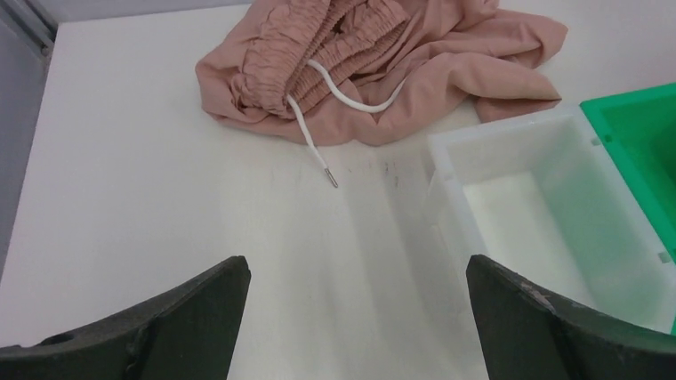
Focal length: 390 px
To place the white drawstring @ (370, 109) at the white bin @ (532, 205), which direction across the image would it travel, left or right? Return JSON.
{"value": "right"}
Quick one: left or right to back the gripper off from the pink fabric garment @ (464, 48)? Return JSON.
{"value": "left"}
In screen terms, is the white drawstring up or down from the pink fabric garment @ (464, 48)? Return JSON.
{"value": "down"}
If the robot picked up the white bin @ (532, 205), which way would it have to carry it in the image to reach the white drawstring, down or up? Return JSON.
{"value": "up"}
